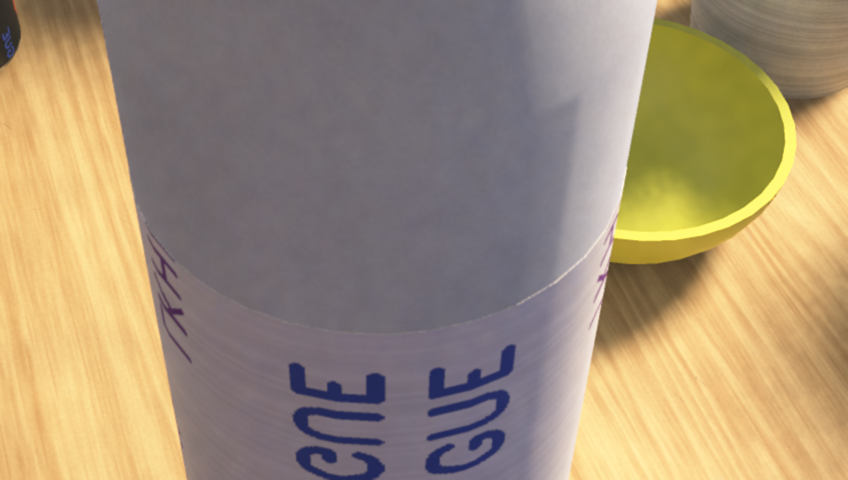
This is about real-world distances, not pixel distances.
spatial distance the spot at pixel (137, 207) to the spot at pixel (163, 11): 4.6cm
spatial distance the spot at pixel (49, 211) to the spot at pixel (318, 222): 25.1cm
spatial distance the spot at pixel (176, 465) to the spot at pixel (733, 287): 16.1cm
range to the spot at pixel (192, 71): 16.7cm
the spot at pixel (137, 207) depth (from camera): 20.6cm
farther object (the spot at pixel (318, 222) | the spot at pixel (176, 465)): the spot at pixel (176, 465)
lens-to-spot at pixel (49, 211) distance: 40.8cm
